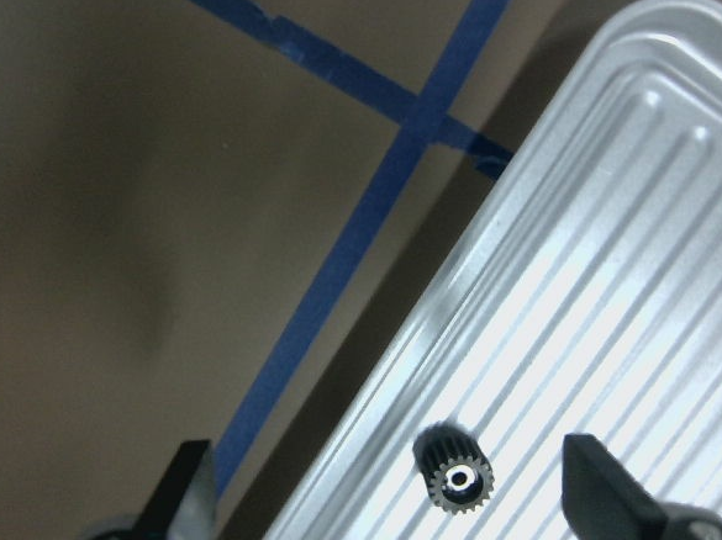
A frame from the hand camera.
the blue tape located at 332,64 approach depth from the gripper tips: 2.0 centimeters
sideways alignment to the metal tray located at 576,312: Right: 6.4 centimeters
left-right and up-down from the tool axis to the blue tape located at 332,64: Left: 1.5 centimeters; up: 11.0 centimeters
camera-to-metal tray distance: 18.5 centimeters
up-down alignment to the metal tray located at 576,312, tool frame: Up: 3.4 centimeters
